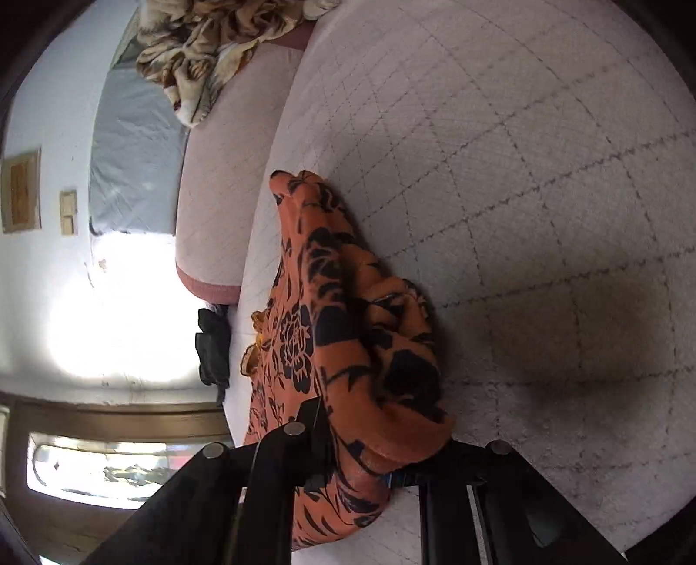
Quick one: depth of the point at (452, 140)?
about 10.6 centimeters
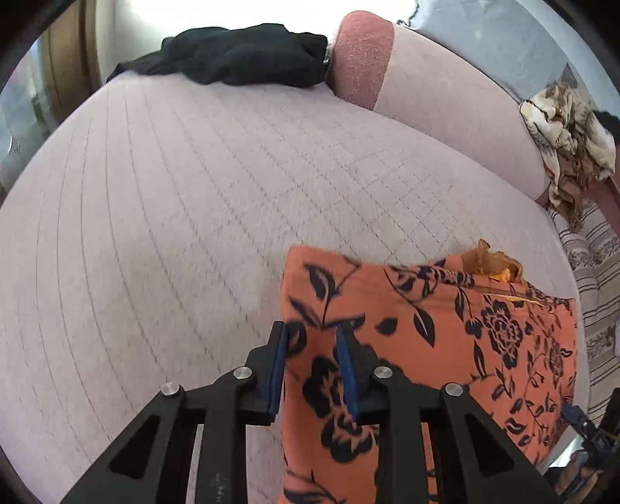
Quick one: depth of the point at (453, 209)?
about 27.5 centimeters
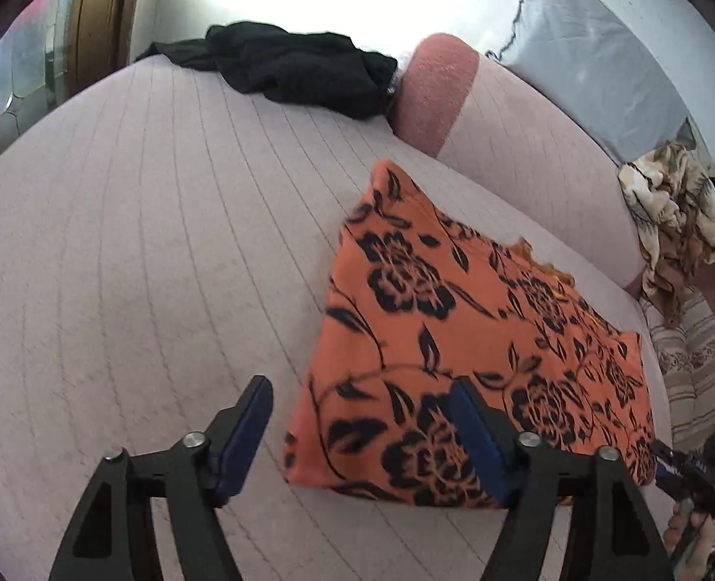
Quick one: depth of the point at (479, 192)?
about 43.5 centimeters
